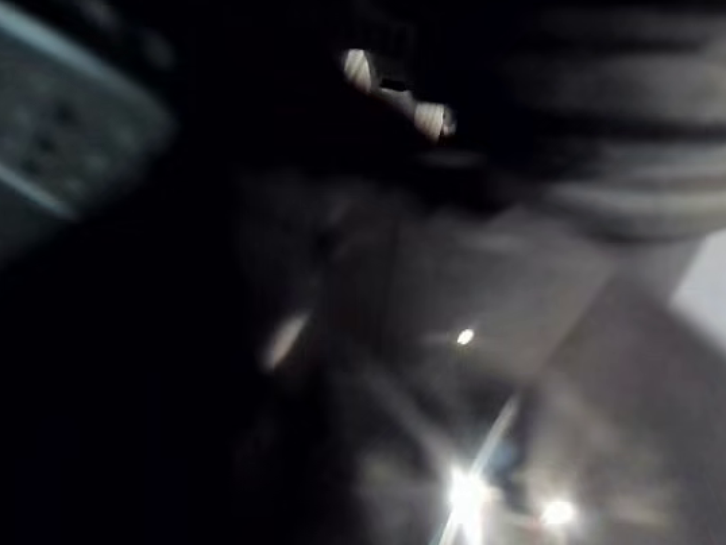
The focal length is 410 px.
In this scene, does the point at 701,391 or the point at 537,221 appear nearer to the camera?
the point at 537,221

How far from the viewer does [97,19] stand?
3.08 inches

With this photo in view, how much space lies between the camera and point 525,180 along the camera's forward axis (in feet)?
0.203

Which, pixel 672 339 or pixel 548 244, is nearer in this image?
pixel 548 244

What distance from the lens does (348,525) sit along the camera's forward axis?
6.9cm

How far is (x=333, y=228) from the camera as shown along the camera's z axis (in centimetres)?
7.5

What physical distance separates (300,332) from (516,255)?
41 mm

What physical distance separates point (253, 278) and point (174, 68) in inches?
1.75

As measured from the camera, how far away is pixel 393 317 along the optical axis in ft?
0.234

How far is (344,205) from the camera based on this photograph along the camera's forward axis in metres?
0.074

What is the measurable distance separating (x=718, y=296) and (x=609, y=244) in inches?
4.20

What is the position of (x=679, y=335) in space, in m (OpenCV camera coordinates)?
(0.083, 0.016, 0.105)

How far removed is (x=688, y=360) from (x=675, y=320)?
1.3cm

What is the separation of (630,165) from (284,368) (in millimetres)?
66

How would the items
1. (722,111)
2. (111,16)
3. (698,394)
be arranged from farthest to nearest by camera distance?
1. (698,394)
2. (111,16)
3. (722,111)

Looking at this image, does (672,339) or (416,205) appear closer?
(416,205)

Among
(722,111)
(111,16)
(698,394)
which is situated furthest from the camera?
(698,394)

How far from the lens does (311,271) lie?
0.076m

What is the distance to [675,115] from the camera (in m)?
0.054

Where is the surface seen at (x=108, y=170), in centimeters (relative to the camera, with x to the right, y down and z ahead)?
(-5.1, -2.1, 8.3)

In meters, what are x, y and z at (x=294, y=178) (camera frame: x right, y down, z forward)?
(-0.013, -0.018, 0.077)

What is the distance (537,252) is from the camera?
0.224 feet

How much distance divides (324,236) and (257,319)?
2.0 cm
